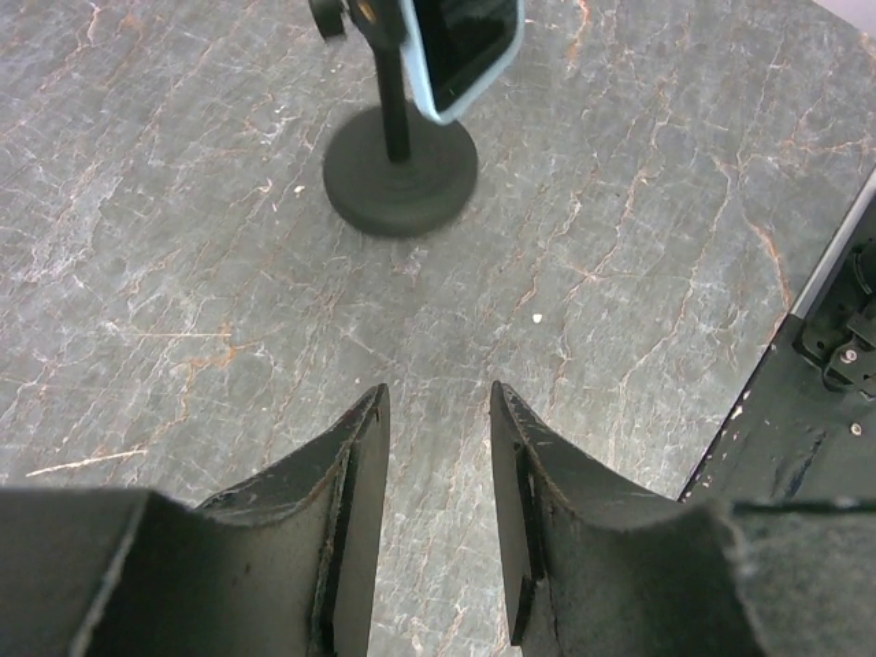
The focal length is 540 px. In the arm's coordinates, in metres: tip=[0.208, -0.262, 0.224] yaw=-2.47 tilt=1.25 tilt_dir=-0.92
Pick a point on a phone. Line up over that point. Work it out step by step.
Phone: pixel (460, 41)
Going straight down, the gripper lands at: (417, 477)
Gap right in the picture ~ 0.012 m
Gap up in the picture ~ 0.181 m
Picture right, in the arm's axes = (cos(yaw), sin(yaw)) = (cos(-2.47), sin(-2.47)) = (-0.783, -0.622)
Picture up, in the arm's axes = (-sin(yaw), cos(yaw)) = (0.622, -0.783)
Move = gap right * picture right + gap up * picture up = 0.012 * (-0.783, -0.622) + 0.181 * (0.622, -0.783) = (0.103, -0.149) m
Target = tip + move = (0.208, -0.262) + (0.103, -0.149) = (0.311, -0.411) m
Distance to move = sqrt(0.103**2 + (-0.149)**2) = 0.181 m
Lined up before the move (within 0.02 m)? 0.181 >= 0.02, so no
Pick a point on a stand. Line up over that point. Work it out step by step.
Stand: pixel (400, 171)
Going straight down, the gripper lands at: (417, 477)
Gap right in the picture ~ -0.017 m
Gap up in the picture ~ 0.202 m
Picture right, in the arm's axes = (cos(yaw), sin(yaw)) = (cos(-2.47), sin(-2.47)) = (-0.783, -0.622)
Picture up, in the arm's axes = (-sin(yaw), cos(yaw)) = (0.622, -0.783)
Move = gap right * picture right + gap up * picture up = -0.017 * (-0.783, -0.622) + 0.202 * (0.622, -0.783) = (0.139, -0.148) m
Target = tip + move = (0.208, -0.262) + (0.139, -0.148) = (0.347, -0.410) m
Distance to move = sqrt(0.139**2 + (-0.148)**2) = 0.203 m
Lined up before the move (within 0.02 m)? 0.203 >= 0.02, so no
